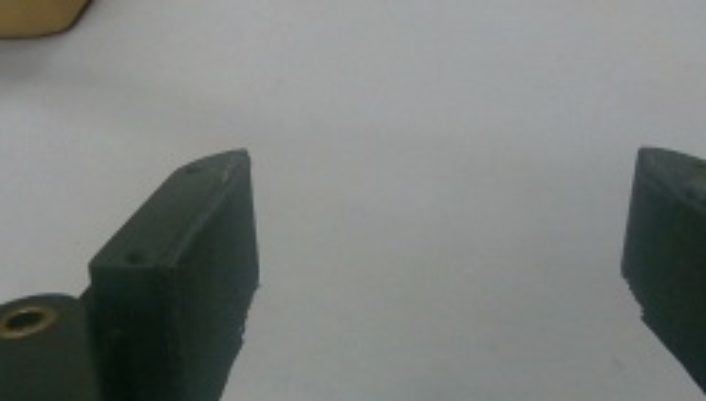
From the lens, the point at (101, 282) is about 7.2 cm away.
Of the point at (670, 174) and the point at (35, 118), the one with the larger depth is the point at (35, 118).
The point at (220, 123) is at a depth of 20.9 cm.
